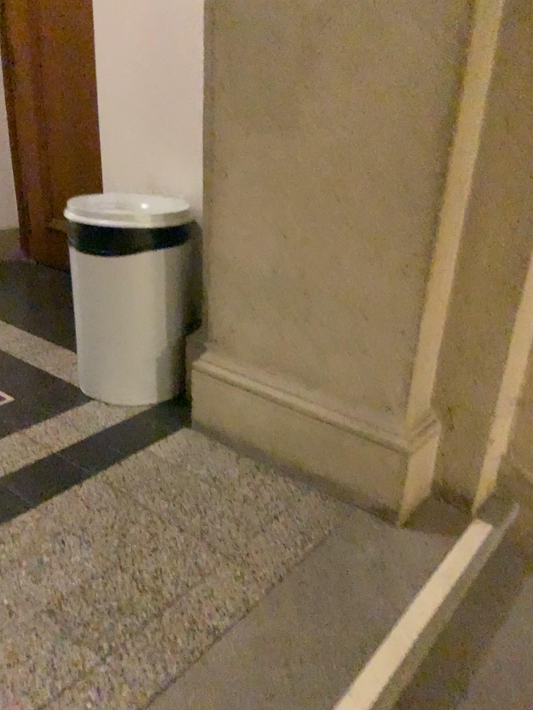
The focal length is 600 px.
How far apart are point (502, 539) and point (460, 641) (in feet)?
1.37

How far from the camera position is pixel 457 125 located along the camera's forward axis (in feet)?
4.42

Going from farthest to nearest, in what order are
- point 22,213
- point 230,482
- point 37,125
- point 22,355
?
1. point 22,213
2. point 37,125
3. point 22,355
4. point 230,482

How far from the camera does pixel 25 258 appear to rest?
4.03 metres

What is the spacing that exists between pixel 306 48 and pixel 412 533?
133 centimetres

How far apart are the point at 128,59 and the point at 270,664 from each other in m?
2.15

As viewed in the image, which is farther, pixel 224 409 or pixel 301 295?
pixel 224 409

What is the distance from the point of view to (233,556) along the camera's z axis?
1590 mm

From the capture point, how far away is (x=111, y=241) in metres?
2.03

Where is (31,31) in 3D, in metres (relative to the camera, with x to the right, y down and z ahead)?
(-1.35, -1.86, 3.44)

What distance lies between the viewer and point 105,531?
1.65 metres

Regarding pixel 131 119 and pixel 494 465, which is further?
pixel 131 119

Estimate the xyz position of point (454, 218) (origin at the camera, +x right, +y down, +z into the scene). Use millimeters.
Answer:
(457, -330, 1461)

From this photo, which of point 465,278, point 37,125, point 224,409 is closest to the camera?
point 465,278

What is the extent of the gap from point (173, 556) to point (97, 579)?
0.65ft

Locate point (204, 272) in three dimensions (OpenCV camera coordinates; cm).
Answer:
(-22, -29, 210)

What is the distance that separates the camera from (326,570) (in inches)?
61.3

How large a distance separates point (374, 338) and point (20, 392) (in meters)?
1.50

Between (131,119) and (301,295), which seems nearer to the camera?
(301,295)

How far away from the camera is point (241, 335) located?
1926 mm

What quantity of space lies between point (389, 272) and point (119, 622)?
3.48 feet

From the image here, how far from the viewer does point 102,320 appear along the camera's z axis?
2.15 metres

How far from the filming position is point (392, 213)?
149cm
